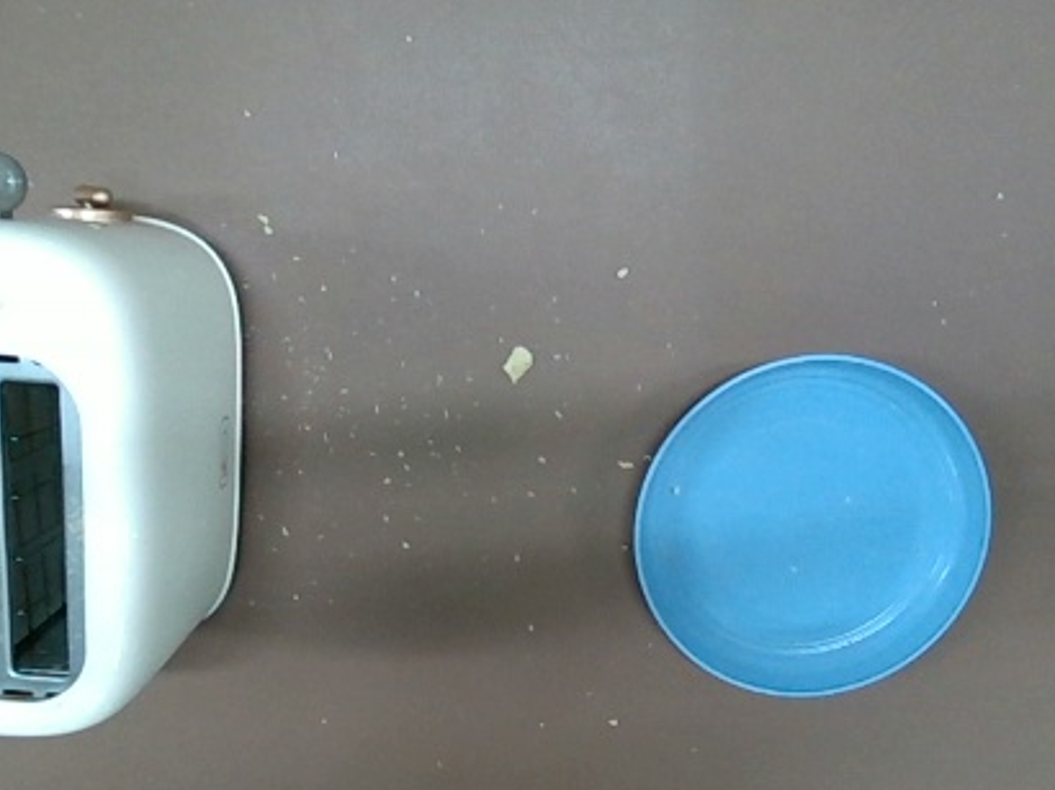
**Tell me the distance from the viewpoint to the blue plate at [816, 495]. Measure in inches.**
22.2 in

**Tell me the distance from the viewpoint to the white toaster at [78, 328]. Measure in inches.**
15.4 in

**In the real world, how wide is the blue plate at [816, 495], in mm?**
198 mm

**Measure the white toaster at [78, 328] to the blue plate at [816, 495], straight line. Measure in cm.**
39.2 cm

